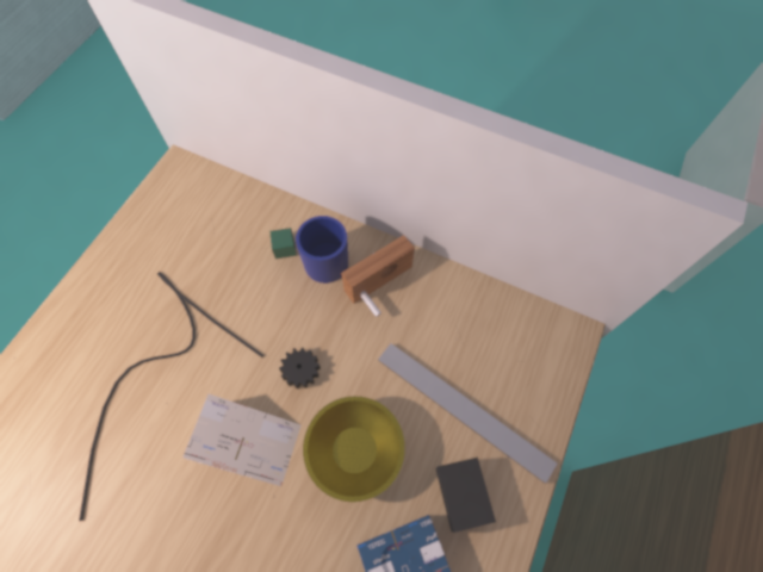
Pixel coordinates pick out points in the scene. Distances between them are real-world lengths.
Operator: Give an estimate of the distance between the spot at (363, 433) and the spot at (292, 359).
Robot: Around 106 millimeters.
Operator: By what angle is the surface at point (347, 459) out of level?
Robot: Around 0°.
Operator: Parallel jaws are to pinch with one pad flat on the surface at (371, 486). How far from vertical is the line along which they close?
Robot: Around 46°.
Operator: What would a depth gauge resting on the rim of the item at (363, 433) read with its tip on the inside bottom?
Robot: Around 23 millimeters.
